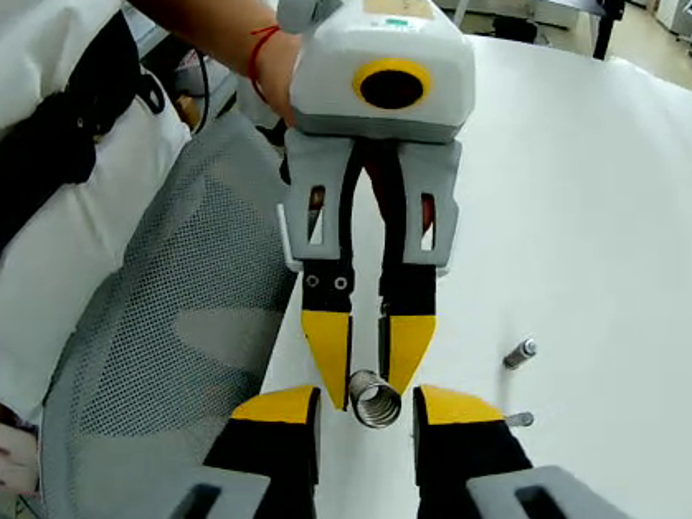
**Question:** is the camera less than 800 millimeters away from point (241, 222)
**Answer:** Yes.

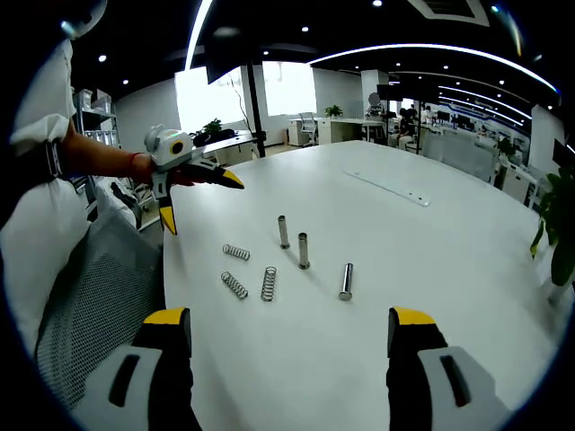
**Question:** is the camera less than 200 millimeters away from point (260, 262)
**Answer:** No.

